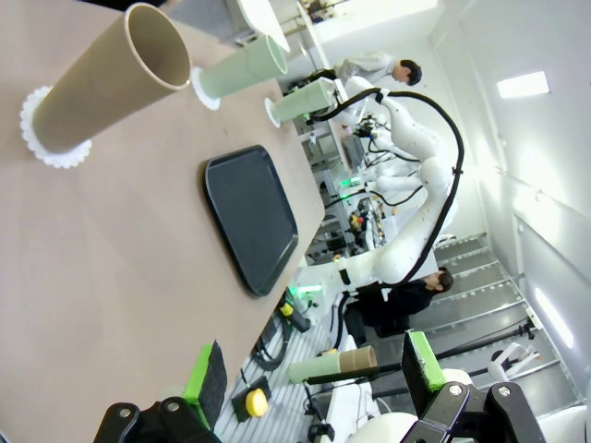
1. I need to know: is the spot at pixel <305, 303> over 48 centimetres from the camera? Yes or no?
Yes
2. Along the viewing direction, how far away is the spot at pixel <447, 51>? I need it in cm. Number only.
408.6
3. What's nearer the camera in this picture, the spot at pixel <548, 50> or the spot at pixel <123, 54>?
spot at pixel <123, 54>
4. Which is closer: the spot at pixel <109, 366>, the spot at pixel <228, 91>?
spot at pixel <109, 366>
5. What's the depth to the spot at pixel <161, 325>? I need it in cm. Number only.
36.4
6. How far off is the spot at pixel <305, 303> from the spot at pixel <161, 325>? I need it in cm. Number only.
76.7
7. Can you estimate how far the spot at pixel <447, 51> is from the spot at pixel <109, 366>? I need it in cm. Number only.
524.3
